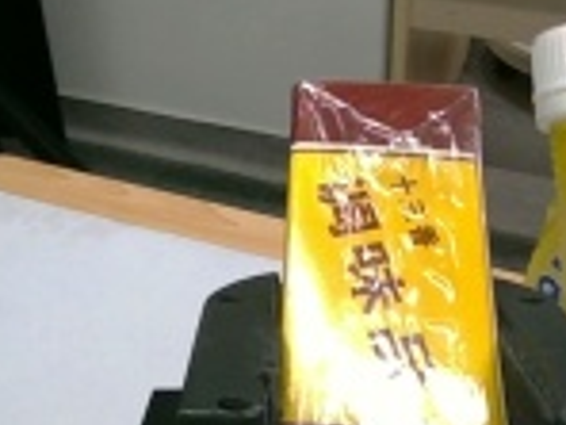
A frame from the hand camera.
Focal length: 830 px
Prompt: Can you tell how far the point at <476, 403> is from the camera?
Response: Around 0.09 metres.

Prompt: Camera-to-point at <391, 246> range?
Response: Around 0.10 metres.

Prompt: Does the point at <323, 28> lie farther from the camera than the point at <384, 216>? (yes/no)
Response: Yes.

